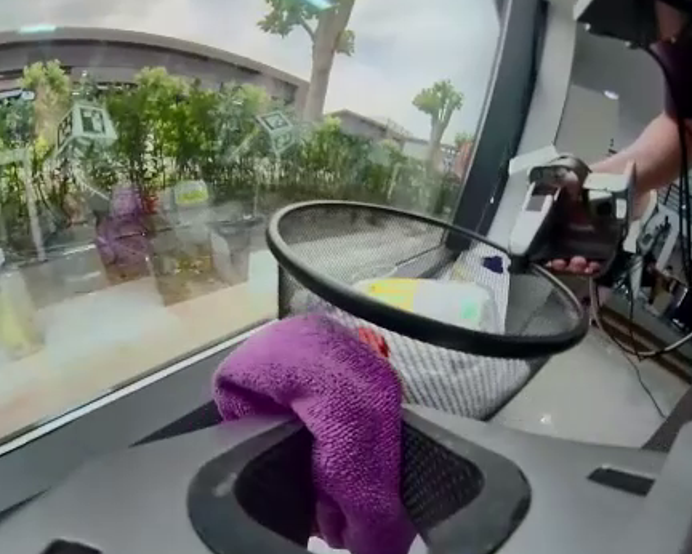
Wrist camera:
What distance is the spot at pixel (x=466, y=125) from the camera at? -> 79.3 centimeters
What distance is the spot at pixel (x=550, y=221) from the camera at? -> 19.3 centimeters
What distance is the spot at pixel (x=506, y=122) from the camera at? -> 78.2 centimeters
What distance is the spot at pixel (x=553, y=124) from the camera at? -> 120.1 centimeters
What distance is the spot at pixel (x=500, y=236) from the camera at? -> 160.9 centimeters
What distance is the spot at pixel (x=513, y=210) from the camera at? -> 151.3 centimeters
